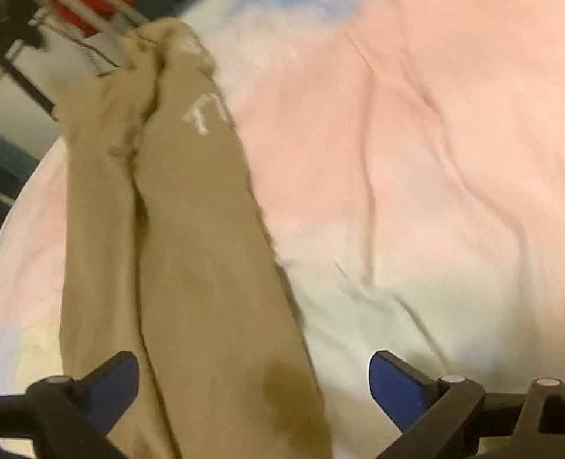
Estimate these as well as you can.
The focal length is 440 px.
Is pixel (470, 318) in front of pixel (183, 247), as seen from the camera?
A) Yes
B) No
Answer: A
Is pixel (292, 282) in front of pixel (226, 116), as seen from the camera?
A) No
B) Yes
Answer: B
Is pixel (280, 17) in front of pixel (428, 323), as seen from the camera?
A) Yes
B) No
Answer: B
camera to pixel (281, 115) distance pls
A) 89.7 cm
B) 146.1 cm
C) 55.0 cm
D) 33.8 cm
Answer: D
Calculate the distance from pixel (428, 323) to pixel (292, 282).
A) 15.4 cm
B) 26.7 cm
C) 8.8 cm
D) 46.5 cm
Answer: C
